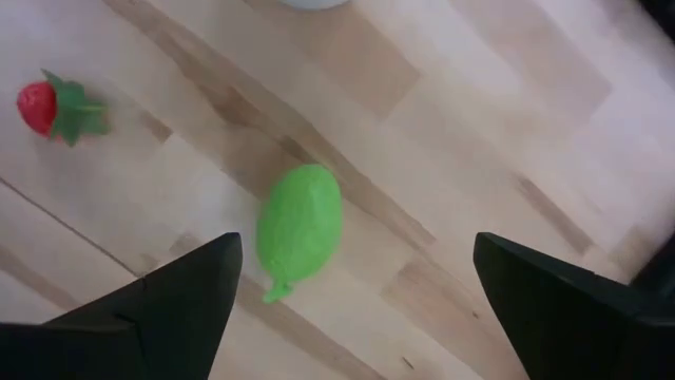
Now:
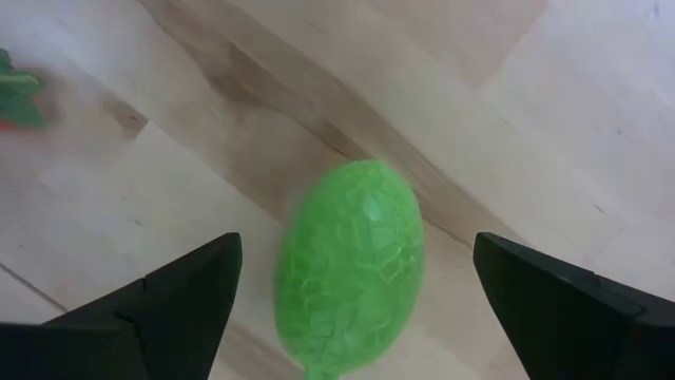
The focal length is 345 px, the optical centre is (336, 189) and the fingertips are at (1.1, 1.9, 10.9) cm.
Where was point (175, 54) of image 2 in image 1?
[192, 90]
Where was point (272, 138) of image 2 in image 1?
[254, 146]
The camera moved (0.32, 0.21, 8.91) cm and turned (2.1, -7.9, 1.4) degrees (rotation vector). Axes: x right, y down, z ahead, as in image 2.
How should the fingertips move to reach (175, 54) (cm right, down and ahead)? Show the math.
Same point in image 1: (192, 90)
Lens distortion: small
Without the rotation = (192, 90) rotated by (-2.1, 7.9, -1.4) degrees = (244, 111)
Disparity in x = 244 - 175 = 69 px
Pixels from centre = 244 - 336 = -92 px
Depth = (focal length * move right - pixels from centre * move ahead) / disparity = (345 * 0.32 - (-92) * 8.91) / 69 = (110.4 - (-819.72)) / 69 = 930.12 / 69 = 13.5 cm
Right of the camera ~ -6.4 cm
Down from the camera ~ -5.4 cm
Offset = (right, down, depth) - fingertips = (-6.4, -5.4, 13.5) - (1.1, 1.9, 10.9) = (-7.5, -7.3, 2.6) cm
If I closed now, would that point be between the fingertips? no
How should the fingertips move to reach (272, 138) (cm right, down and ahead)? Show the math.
Same point in image 1: (254, 146)
Lens distortion: small
Without the rotation = (254, 146) rotated by (-2.1, 7.9, -1.4) degrees = (302, 161)
Disparity in x = 302 - 272 = 30 px
Pixels from centre = 302 - 336 = -34 px
Depth = (focal length * move right - pixels from centre * move ahead) / disparity = (345 * 0.32 - (-34) * 8.91) / 30 = (110.4 - (-302.94)) / 30 = 413.34 / 30 = 13.8 cm
Right of the camera = (x - centre x) * depth / focal length = (272 - 336) * 13.8 / 345 = -2.6 cm
Down from the camera = (y - centre y) * depth / focal length = (138 - 189) * 13.8 / 345 = -2.0 cm
Offset = (right, down, depth) - fingertips = (-2.6, -2.0, 13.8) - (1.1, 1.9, 10.9) = (-3.7, -3.9, 2.9) cm
If I closed now, would that point be between the fingertips? no
